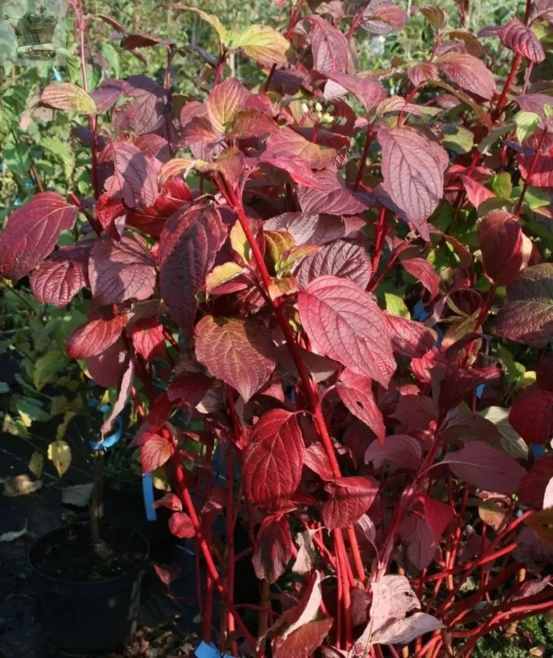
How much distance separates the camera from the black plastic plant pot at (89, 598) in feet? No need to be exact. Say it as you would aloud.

Six feet

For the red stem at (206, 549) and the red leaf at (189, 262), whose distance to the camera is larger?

The red stem

